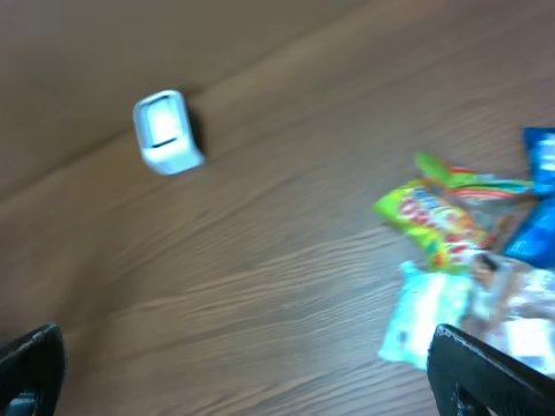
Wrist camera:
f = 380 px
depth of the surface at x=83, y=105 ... 0.696 m
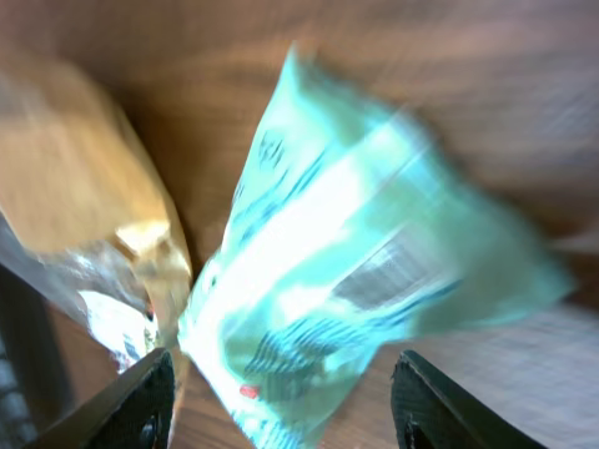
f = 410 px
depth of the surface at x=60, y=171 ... 0.120 m
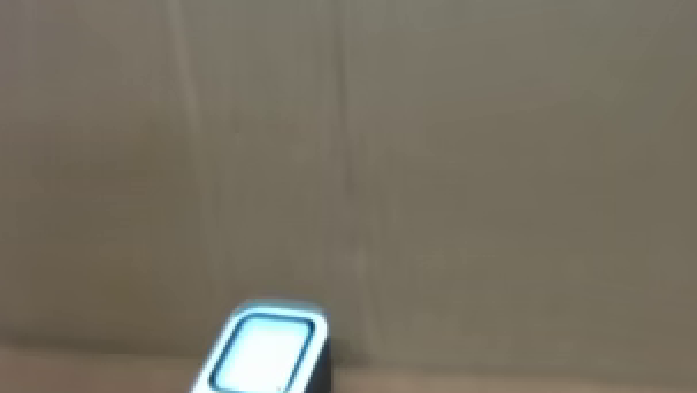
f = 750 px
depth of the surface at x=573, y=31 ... 0.556 m
